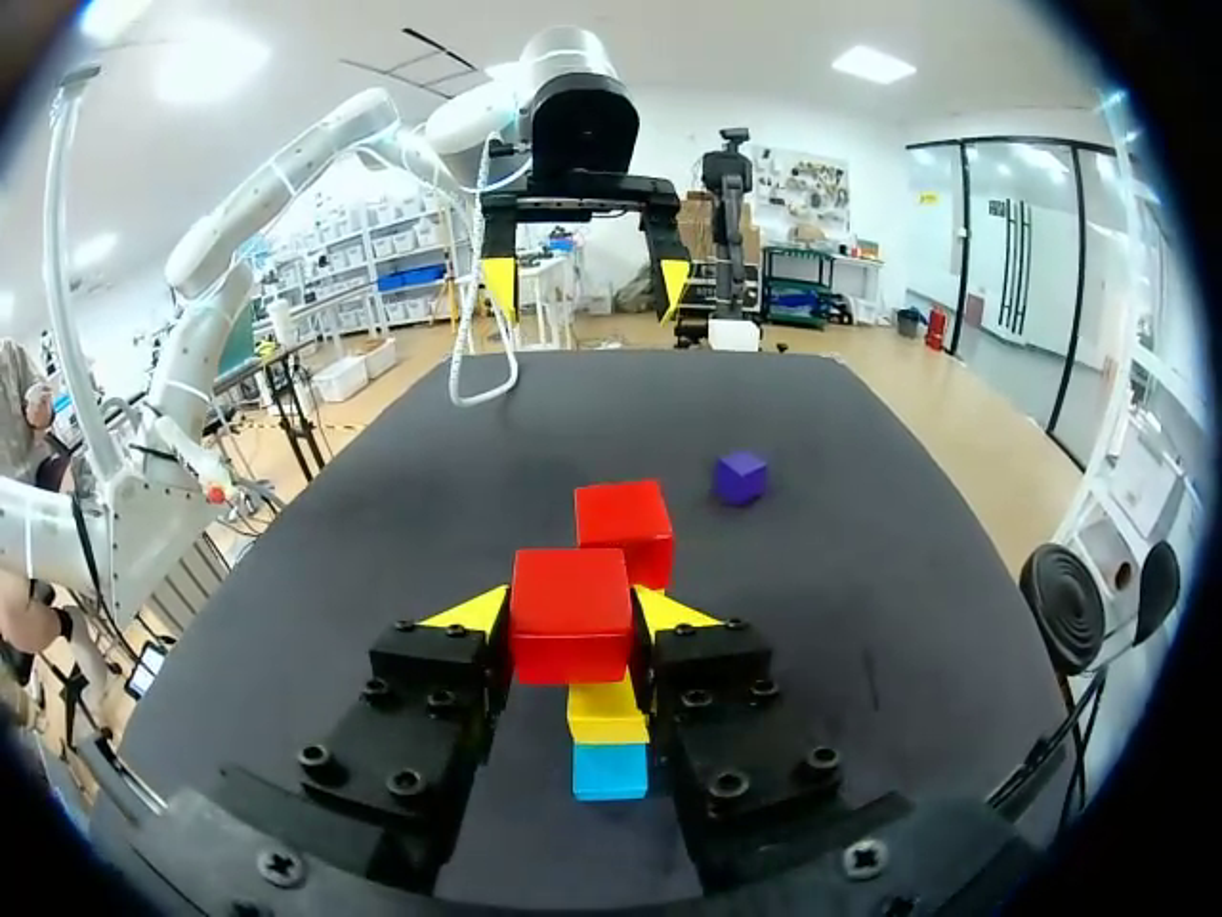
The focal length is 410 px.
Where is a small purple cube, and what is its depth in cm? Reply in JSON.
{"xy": [739, 478], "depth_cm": 29.4}
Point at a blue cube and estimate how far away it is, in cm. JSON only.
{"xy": [608, 772], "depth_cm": 12.4}
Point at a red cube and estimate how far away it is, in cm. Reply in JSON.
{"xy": [569, 600], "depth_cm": 9.4}
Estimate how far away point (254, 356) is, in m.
1.049
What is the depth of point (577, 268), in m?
3.734
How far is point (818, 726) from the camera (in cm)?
14.4
